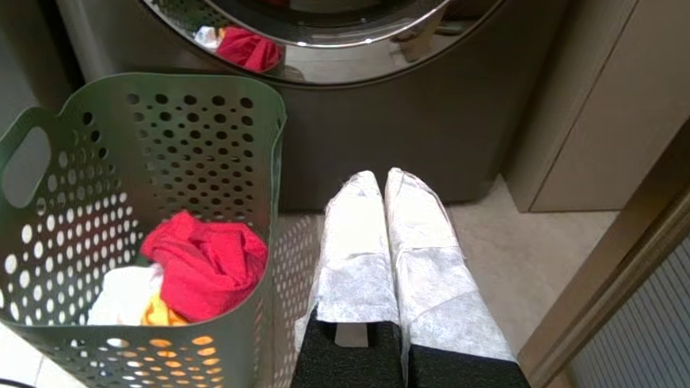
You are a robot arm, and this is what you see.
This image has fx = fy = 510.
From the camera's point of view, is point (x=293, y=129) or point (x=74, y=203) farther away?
point (x=293, y=129)
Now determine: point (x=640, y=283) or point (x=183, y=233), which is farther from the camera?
point (x=183, y=233)
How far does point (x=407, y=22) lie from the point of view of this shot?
0.666 metres
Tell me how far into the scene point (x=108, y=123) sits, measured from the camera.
0.708 metres
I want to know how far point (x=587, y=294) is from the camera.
0.596 metres
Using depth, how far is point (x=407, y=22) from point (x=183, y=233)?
0.461 metres
